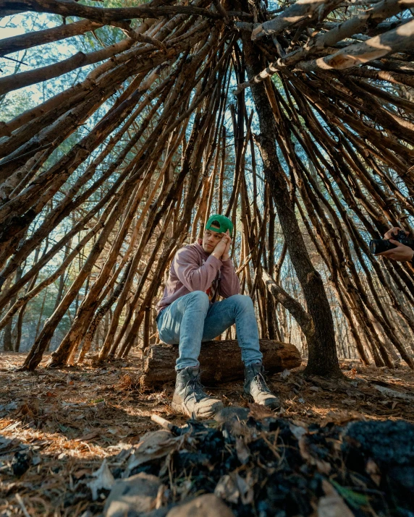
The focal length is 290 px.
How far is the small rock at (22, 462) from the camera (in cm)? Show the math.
Edge pixels: (19, 451), (19, 476)
Physical size ~ 8.2 cm
Size in pixels = 476 - 451 = 25 px
Depth = focal length * physical size / size in pixels = 290 * 8.2 / 25 = 95.1 cm
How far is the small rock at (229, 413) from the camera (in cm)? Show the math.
Edge pixels: (213, 416), (249, 411)
Physical size ~ 15.9 cm
Size in pixels = sqrt((249 - 213)**2 + (416 - 411)**2) = 36 px
Depth = focal length * physical size / size in pixels = 290 * 15.9 / 36 = 128.1 cm
